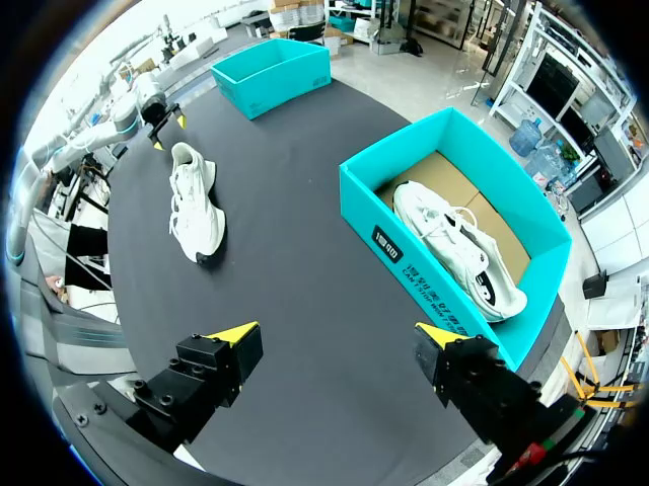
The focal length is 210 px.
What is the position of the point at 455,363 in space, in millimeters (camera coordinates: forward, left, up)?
(64, -45, -44)

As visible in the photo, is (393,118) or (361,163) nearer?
(361,163)

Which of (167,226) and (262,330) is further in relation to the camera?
(167,226)

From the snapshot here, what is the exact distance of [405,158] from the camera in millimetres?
368

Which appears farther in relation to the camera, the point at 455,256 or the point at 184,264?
the point at 184,264

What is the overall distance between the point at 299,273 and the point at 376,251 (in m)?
0.137

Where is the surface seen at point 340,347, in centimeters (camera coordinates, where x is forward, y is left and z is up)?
(32.3, -0.3, -16.1)

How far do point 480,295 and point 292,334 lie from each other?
30.3cm

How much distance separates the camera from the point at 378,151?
0.287 meters

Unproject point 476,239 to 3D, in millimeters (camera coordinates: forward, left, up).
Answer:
(277, -210, 15)

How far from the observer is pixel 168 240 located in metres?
0.391

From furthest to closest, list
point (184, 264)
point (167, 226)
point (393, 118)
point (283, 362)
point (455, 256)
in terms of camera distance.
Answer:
1. point (393, 118)
2. point (167, 226)
3. point (184, 264)
4. point (283, 362)
5. point (455, 256)

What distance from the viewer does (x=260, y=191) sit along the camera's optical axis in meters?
0.417

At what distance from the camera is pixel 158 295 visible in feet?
1.152

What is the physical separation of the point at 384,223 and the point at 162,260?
0.490 metres

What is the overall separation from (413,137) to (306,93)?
0.430 m

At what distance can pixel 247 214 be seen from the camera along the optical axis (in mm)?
402

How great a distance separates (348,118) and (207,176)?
38.0cm

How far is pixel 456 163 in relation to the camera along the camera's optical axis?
410mm

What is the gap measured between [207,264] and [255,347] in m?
0.353

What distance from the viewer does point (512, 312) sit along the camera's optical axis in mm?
219

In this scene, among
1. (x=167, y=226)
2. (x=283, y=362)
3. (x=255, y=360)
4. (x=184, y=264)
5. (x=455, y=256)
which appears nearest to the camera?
(x=255, y=360)

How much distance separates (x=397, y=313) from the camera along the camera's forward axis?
0.338 m
